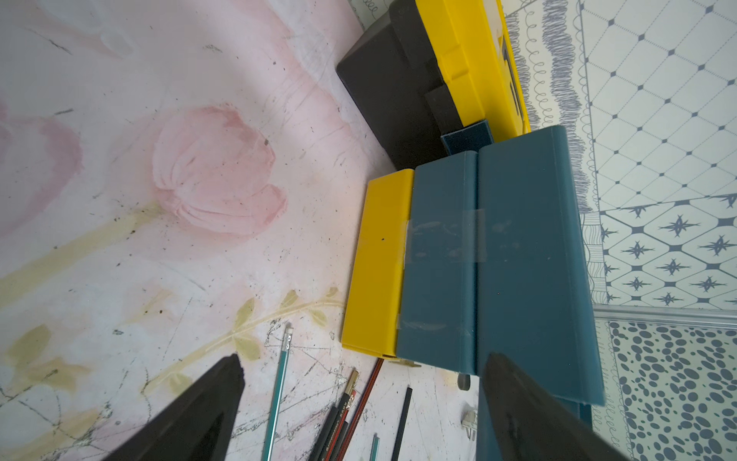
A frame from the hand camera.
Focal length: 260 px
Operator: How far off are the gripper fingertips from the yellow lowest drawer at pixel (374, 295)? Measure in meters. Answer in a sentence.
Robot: The gap between the jaw tips and the yellow lowest drawer at pixel (374, 295) is about 0.188 m.
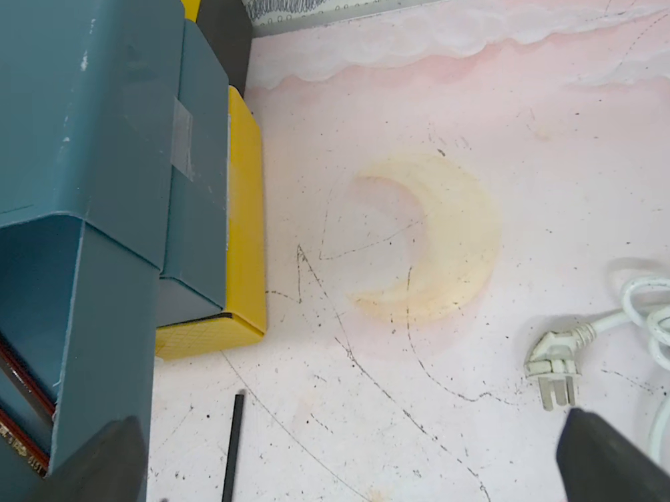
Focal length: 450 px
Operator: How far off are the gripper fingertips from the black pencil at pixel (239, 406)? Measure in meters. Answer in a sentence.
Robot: The gap between the jaw tips and the black pencil at pixel (239, 406) is about 0.294 m.
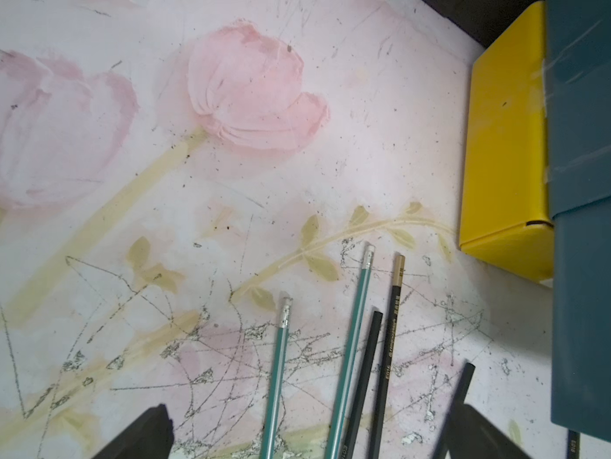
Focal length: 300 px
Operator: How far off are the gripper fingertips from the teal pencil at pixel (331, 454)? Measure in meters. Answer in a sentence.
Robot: The gap between the jaw tips and the teal pencil at pixel (331, 454) is about 0.120 m.
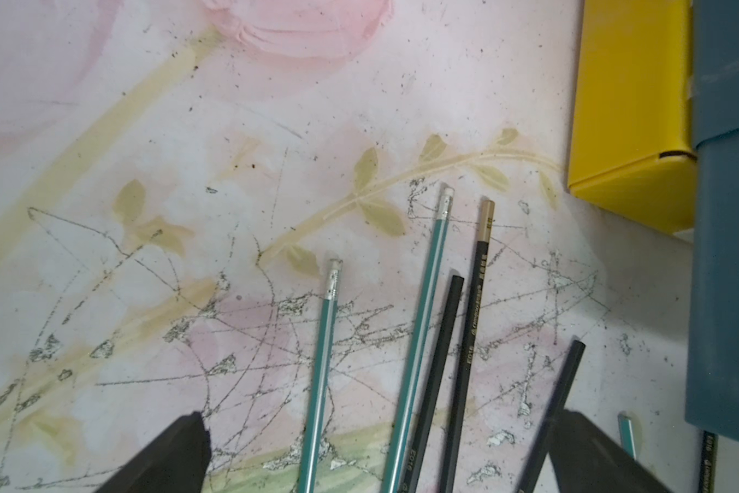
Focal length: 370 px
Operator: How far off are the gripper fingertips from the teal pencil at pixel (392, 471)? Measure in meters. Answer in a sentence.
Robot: The gap between the jaw tips and the teal pencil at pixel (392, 471) is about 0.109 m.
